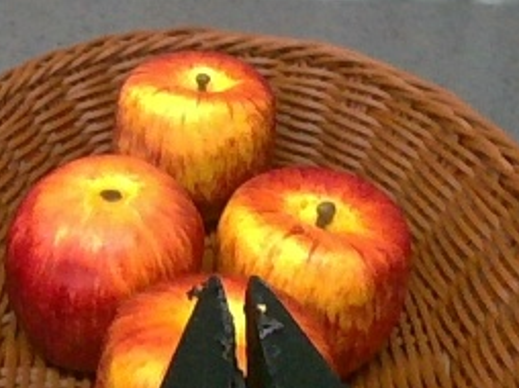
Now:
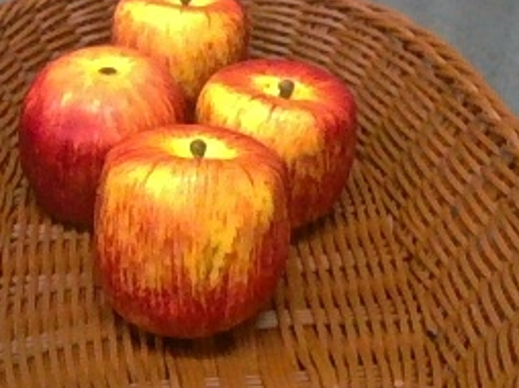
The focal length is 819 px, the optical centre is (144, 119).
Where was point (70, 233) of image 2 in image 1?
[67, 381]
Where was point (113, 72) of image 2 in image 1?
[117, 197]
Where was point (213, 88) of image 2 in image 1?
[239, 214]
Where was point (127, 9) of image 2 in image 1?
[135, 95]
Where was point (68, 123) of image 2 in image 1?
[63, 265]
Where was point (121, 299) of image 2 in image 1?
out of view
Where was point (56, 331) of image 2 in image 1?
out of view
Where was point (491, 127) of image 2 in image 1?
out of view
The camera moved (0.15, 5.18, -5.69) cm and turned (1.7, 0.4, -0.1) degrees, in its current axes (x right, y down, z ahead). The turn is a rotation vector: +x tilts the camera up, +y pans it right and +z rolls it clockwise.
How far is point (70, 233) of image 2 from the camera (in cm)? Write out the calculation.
In image 1: (67, 381)
Lens distortion: small
Without the rotation = (67, 381) rotated by (-1.7, -0.4, 0.1) degrees = (60, 408)
Parallax in y = 408 - 233 = 175 px
Pixels from centre = 408 - 119 = 289 px
Depth = (focal length × move down - pixels from centre × move ahead) / parallax = (819 × 5.18 - 289 × (-5.69)) / 175 = (4242.42 - (-1644.41)) / 175 = 5886.83 / 175 = 33.6 cm
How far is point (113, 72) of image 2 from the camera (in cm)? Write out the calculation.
In image 1: (117, 197)
Lens distortion: small
Without the rotation = (117, 197) rotated by (-1.7, -0.4, 0.1) degrees = (111, 222)
Parallax in y = 222 - 72 = 150 px
Pixels from centre = 222 - 119 = 103 px
Depth = (focal length × move down - pixels from centre × move ahead) / parallax = (819 × 5.18 - 103 × (-5.69)) / 150 = (4242.42 - (-586.07)) / 150 = 4828.49 / 150 = 32.2 cm
